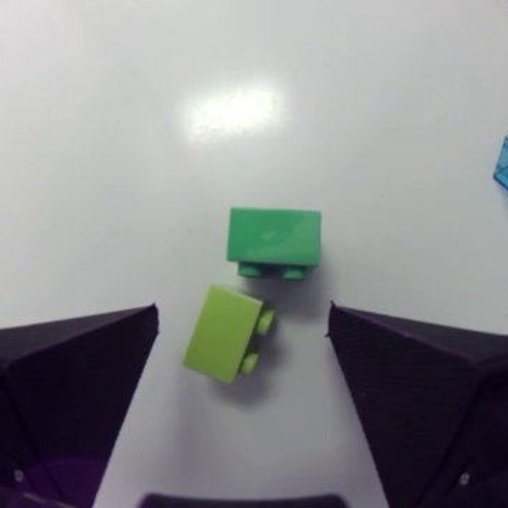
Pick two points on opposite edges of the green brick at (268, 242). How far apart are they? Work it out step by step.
Physical size ≈ 3.1 cm
Edge pixels: (228, 241), (319, 245)
Size in pixels = √((319 - 228)² + (245 - 241)²) = 91 px
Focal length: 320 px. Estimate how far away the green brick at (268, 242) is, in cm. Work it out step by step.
Distance = focal length · physical size / size in pixels = 320 · 3.1 / 91 = 10.9 cm
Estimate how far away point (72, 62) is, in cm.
17.8
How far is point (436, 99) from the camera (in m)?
0.138
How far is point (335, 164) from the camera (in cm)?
14.0
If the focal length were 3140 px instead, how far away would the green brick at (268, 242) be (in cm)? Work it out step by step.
Distance = focal length · physical size / size in pixels = 3140 · 3.1 / 91 = 107.0 cm
